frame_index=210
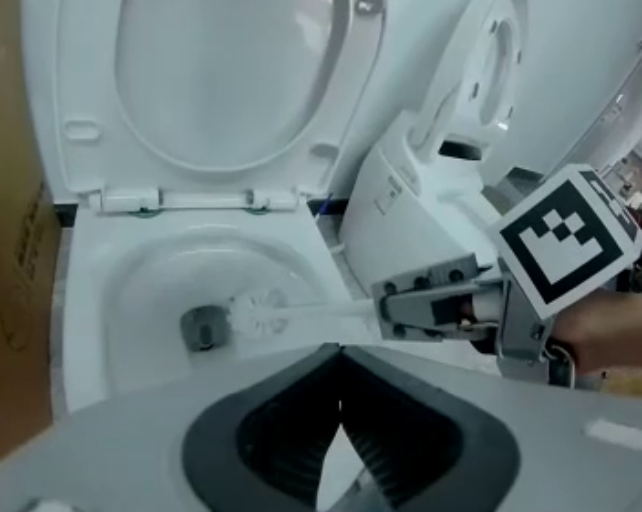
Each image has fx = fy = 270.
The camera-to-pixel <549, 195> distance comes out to 4.8 inches.
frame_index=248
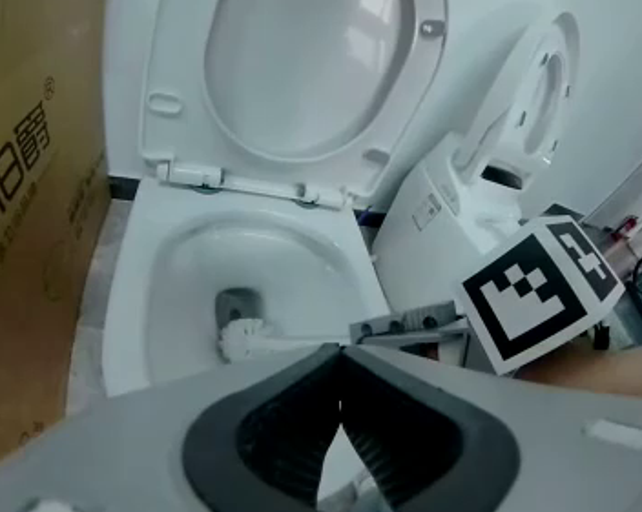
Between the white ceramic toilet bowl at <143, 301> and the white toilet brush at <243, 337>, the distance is 6.7 inches.
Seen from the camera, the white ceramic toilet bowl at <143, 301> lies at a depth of 10.7 inches.
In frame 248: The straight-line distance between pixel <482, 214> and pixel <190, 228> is 27.9 inches.
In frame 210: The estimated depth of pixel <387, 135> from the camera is 28.8 inches.
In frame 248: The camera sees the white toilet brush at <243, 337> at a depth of 16.0 inches.
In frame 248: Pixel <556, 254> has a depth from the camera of 4.5 inches.
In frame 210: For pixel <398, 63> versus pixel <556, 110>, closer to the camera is pixel <398, 63>.
